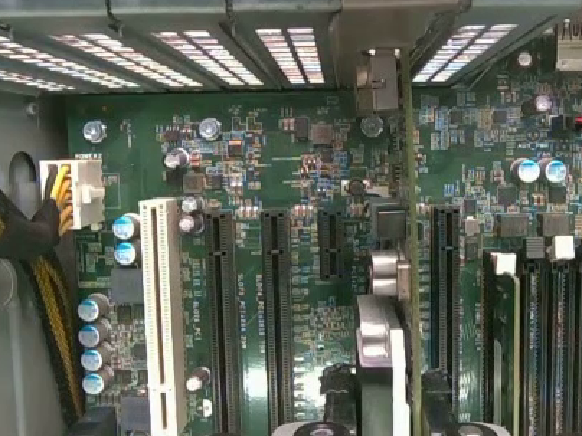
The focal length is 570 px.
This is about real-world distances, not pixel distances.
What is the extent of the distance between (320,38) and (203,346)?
0.14m

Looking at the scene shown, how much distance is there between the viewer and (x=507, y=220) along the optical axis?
7.82 inches

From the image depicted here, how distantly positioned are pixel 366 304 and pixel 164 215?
83 millimetres

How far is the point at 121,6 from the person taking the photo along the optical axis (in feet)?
0.33

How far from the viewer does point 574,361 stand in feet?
0.67

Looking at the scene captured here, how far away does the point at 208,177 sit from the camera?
211mm

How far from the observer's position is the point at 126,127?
0.694ft

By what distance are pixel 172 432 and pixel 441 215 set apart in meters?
0.12

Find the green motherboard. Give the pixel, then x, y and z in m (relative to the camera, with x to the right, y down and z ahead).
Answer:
[255, 169], at (-0.012, -0.018, 0.209)

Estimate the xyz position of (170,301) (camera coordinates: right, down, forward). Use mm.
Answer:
(-41, 29, 205)

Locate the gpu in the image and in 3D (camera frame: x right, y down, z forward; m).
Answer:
(382, 347), at (0.022, 0.031, 0.133)

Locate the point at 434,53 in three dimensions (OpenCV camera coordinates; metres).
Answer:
(0.035, -0.041, 0.136)

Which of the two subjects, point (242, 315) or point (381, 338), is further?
point (242, 315)

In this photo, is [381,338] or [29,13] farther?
[381,338]

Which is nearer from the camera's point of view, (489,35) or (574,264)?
(489,35)

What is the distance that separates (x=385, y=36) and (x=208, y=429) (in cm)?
16.5

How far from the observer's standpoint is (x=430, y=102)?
0.20m

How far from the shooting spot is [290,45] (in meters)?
0.13

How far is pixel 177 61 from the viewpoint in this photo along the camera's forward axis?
145mm
